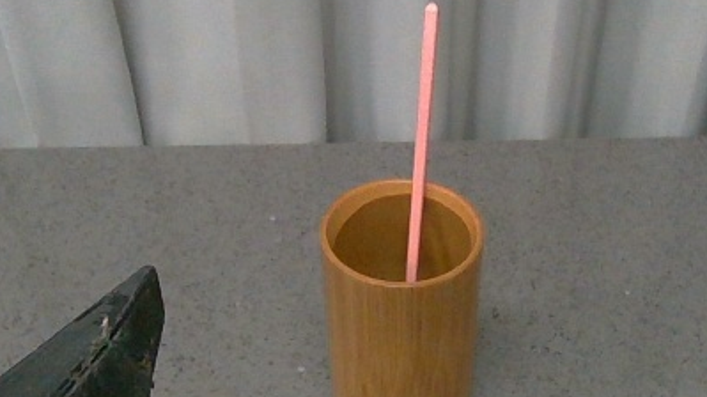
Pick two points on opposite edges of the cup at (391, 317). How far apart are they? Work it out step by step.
True size ≈ 7.1 cm
Edge pixels: (328, 317), (475, 317)
Size in the image = 475 − 328 = 147 px
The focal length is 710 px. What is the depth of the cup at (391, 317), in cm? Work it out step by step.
Distance = focal length × true size / size in the image = 710 × 7.1 / 147 = 34.3 cm
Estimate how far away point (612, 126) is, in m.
0.70
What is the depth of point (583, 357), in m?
0.44
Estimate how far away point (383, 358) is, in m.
0.34
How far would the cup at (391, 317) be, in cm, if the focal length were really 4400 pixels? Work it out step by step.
Distance = focal length × true size / size in the image = 4400 × 7.1 / 147 = 212.5 cm
